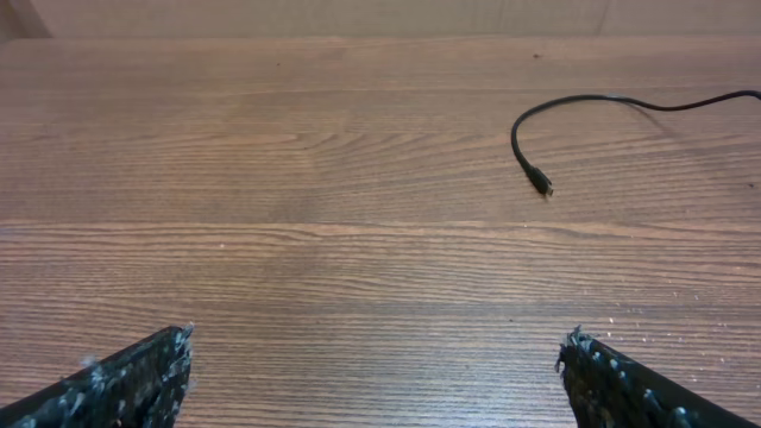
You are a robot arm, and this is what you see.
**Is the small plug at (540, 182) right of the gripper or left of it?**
My answer: right.

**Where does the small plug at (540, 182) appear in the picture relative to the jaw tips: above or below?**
In the picture, the small plug at (540, 182) is above the jaw tips.

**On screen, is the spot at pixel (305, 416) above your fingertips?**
No.

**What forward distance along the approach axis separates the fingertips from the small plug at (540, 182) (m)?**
I'd say 0.231 m.

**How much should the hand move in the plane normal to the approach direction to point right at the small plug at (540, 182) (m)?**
Move the gripper 0.133 m right and 0.045 m down.

